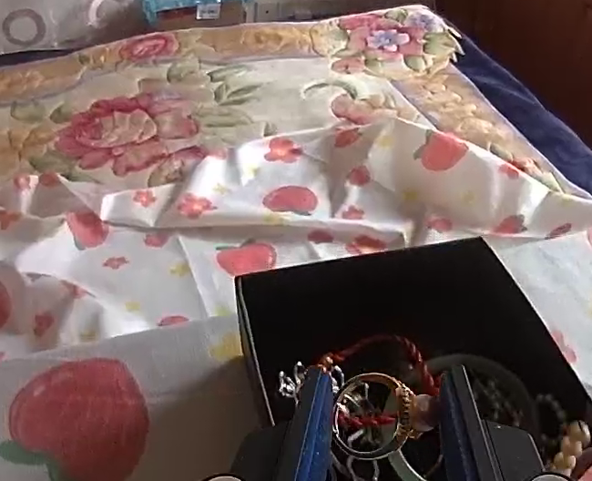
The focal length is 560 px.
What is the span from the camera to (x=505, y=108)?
1080mm

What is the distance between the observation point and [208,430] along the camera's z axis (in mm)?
255

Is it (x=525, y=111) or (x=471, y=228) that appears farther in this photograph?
(x=525, y=111)

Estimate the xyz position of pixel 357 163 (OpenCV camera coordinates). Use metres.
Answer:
(0.093, -0.118, 0.850)

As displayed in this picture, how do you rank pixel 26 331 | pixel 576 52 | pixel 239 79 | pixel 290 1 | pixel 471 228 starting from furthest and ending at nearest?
pixel 290 1, pixel 576 52, pixel 239 79, pixel 471 228, pixel 26 331

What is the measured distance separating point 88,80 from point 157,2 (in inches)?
30.40

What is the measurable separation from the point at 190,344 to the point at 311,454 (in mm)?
208

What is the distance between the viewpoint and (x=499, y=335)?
0.260 meters

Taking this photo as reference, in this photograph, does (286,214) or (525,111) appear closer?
(286,214)

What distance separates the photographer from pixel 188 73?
1.147 meters

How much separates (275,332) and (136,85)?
0.985 meters

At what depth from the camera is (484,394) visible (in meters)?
0.239

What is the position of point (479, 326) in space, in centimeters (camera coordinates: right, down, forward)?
(9.3, 4.4, 27.4)

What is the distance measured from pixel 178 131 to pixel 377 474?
851mm

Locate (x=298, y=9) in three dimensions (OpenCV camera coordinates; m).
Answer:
(-0.012, -0.853, 1.959)

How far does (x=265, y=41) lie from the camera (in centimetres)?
123.8

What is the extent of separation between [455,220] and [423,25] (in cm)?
75.4

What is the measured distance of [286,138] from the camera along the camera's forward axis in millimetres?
954

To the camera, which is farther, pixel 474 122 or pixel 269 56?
pixel 269 56

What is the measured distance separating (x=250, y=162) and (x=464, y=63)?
63.6 centimetres

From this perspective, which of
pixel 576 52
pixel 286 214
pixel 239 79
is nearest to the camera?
pixel 286 214

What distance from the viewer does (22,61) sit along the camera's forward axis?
1.187 m

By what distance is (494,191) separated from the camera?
0.723 m
